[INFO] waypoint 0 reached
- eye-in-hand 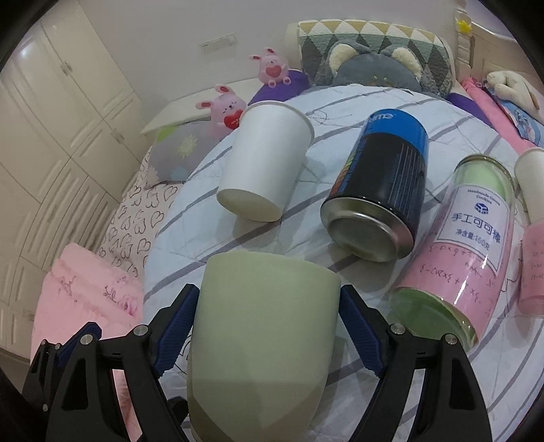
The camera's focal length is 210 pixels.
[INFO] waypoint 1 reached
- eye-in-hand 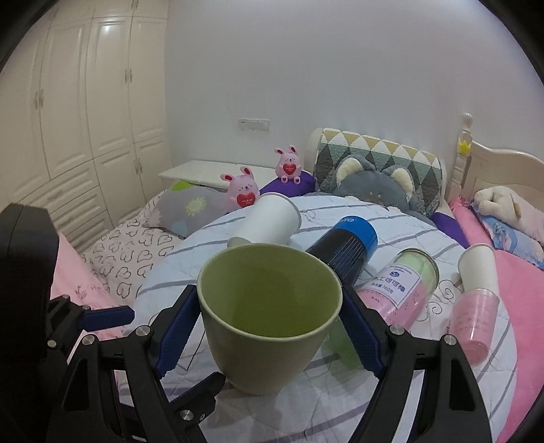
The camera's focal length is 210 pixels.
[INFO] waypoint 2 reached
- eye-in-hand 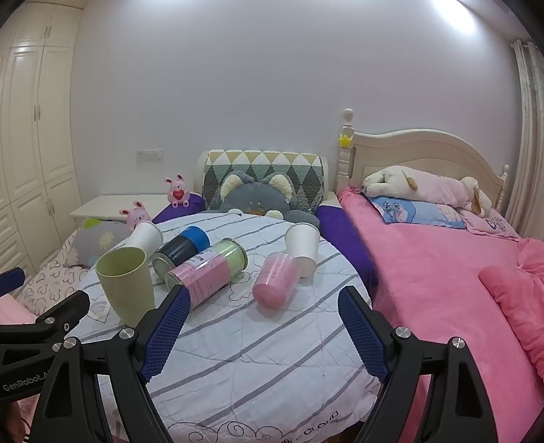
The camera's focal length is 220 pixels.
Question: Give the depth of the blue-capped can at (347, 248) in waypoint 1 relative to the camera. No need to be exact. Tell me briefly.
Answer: Maybe 20 centimeters.

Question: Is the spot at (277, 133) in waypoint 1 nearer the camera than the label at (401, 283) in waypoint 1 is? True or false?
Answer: False.

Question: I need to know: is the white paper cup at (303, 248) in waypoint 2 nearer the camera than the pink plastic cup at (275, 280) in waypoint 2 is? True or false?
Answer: False.

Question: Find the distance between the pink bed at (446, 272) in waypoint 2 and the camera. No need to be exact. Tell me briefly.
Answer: Roughly 61 centimeters.

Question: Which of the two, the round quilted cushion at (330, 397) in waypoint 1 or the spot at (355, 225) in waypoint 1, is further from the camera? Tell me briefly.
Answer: Looks like the spot at (355, 225) in waypoint 1.

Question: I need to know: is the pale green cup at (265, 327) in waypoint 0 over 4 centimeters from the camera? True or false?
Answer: True.

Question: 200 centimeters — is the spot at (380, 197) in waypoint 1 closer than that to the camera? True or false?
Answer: True.

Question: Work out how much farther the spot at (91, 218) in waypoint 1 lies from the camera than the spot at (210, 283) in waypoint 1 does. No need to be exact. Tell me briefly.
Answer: Around 107 centimeters deeper.

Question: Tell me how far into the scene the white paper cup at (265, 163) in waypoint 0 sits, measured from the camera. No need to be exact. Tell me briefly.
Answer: Somewhere near 14 centimeters.

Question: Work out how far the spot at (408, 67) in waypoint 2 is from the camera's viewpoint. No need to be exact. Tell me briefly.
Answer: Roughly 94 centimeters from the viewpoint.

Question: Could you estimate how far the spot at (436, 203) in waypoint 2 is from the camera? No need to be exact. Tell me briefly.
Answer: The spot at (436, 203) in waypoint 2 sits about 104 centimeters away.

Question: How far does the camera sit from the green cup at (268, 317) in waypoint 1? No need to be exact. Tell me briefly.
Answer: Roughly 15 centimeters.

